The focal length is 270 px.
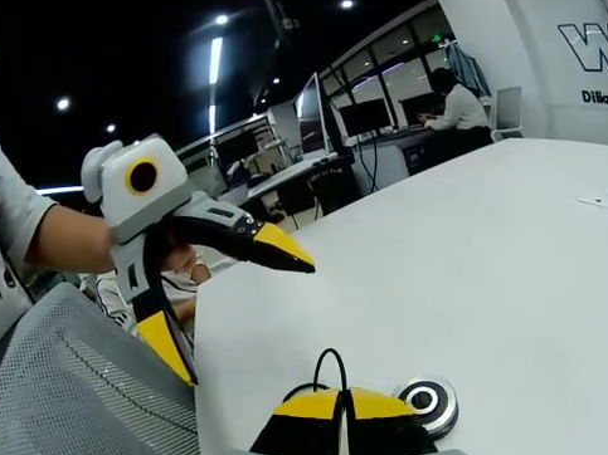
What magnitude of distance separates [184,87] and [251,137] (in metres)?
1.434

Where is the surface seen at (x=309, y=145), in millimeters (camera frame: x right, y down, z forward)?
(12, -280, 876)

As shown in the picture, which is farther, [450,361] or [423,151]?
[423,151]

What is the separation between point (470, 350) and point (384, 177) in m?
2.231

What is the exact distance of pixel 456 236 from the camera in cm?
31.0

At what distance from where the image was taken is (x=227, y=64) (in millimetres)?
3299

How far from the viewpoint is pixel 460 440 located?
0.312 feet

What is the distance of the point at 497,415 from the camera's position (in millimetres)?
96

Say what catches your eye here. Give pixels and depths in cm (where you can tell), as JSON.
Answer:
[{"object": "wheel", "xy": [431, 397], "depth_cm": 11.9}, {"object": "held ring", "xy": [330, 365]}]

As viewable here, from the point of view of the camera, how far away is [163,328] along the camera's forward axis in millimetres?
134

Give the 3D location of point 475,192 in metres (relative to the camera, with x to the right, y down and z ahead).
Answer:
(0.310, -0.074, 0.417)

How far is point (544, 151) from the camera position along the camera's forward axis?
508 millimetres

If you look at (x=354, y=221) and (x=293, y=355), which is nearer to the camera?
(x=293, y=355)

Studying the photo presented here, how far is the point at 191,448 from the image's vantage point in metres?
0.167

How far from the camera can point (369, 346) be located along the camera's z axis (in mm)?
205

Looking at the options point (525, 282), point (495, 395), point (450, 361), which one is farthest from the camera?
point (525, 282)

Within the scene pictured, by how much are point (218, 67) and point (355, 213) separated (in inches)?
129.59

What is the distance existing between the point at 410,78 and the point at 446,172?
354.1cm
